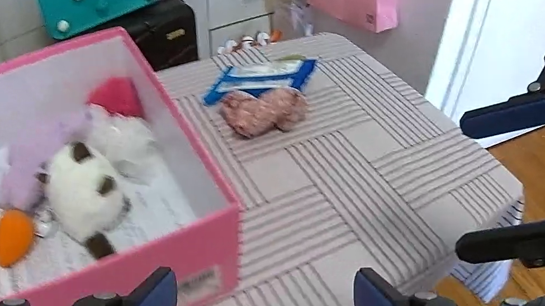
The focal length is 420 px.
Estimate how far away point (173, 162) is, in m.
0.39
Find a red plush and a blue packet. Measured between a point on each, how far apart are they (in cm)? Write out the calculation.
Red plush: pixel (117, 95), depth ≈ 43.7 cm
Blue packet: pixel (254, 80), depth ≈ 49.1 cm
Difference in the image plane ≈ 15.2 cm
Depth difference = 49.1 − 43.7 = 5.4 cm
Straight-line distance = √(difference in the image plane² + depth difference²) = √(15.2² + 5.4²) = 16.1 cm
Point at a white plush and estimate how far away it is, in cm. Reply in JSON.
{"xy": [83, 188], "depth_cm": 32.3}
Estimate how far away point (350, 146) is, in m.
0.46
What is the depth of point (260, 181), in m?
0.42
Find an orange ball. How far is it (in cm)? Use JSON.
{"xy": [14, 228], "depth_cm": 32.5}
